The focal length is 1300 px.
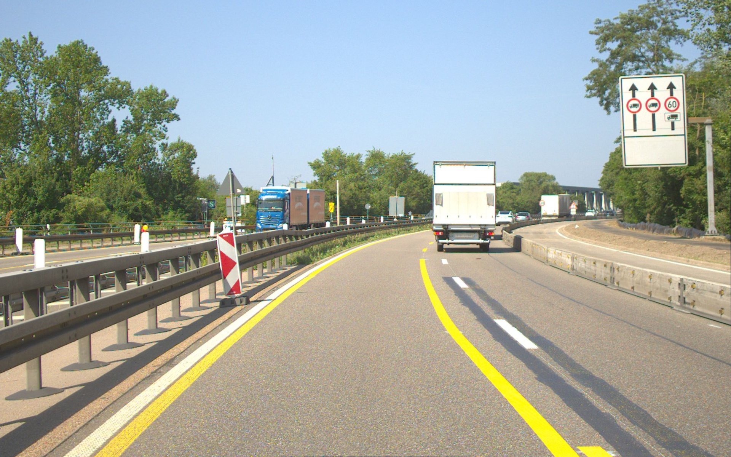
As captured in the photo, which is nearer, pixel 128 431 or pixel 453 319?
pixel 128 431

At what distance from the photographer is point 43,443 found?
8.61 m

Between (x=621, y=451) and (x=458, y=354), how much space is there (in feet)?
17.9

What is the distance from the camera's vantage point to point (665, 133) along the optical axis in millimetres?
60744

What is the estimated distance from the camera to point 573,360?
1324cm

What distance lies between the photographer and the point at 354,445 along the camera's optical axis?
27.4 ft

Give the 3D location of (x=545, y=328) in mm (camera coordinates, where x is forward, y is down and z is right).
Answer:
(16767, 1338, 2349)

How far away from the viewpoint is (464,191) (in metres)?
47.3

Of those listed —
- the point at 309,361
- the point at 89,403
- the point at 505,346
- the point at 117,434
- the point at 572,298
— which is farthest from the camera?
the point at 572,298

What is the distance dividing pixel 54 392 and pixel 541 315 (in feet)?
30.6

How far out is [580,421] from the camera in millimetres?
9424

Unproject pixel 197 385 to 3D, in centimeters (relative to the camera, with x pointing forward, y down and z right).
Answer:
(1124, 138, -142)

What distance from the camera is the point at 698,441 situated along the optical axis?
8669 millimetres

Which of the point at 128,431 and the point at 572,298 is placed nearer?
the point at 128,431

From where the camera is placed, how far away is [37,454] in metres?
8.12

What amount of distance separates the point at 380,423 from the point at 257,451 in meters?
1.34

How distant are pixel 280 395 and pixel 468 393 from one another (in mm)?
1553

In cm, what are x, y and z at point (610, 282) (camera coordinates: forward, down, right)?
(2722, 121, 517)

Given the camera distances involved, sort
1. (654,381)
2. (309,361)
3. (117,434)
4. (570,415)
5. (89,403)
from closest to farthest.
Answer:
(117,434) < (570,415) < (89,403) < (654,381) < (309,361)

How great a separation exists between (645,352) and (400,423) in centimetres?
547

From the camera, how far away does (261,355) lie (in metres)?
13.5

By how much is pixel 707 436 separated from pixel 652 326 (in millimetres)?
8439

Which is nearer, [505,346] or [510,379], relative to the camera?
[510,379]
